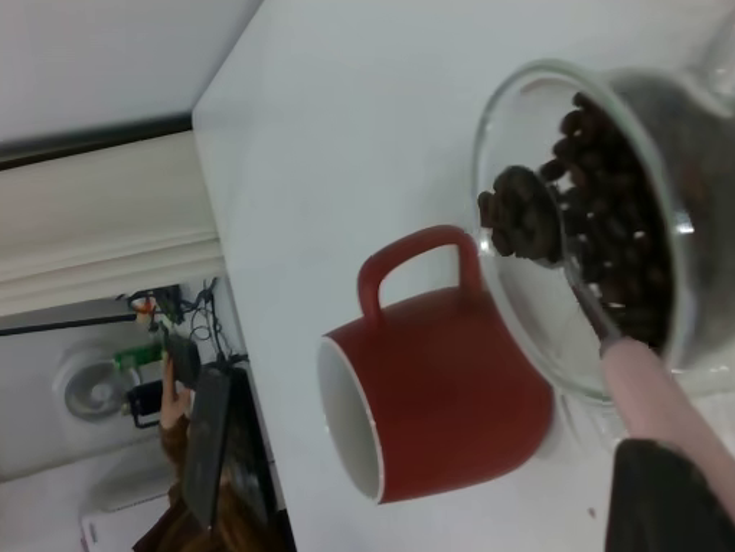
Find the real distance, not the image one, between the surface at (273, 319) and the surface at (392, 173). Reply in plain English.
approx 0.377 m
What's the 3D distance the surface at (141, 55) to the surface at (689, 483)? Reply in plain English.
It comes to 0.692 m.
is the surface at (141, 55) closer than 0.37 m to the camera
No
Is it the surface at (273, 319) or the surface at (392, 173) that's closer to the camera? Reply in plain English.
The closer one is the surface at (392, 173).
Checking: how far is the surface at (506, 29) from my camera right now? Reply in plain English.
Approximately 0.358 m.
depth from camera for the surface at (286, 45)
Reply in plain English.
I'd say 0.615 m.
Find how much deeper the surface at (523, 528) is than the surface at (689, 483) in this image. Reply in plain English.
by 0.348 m
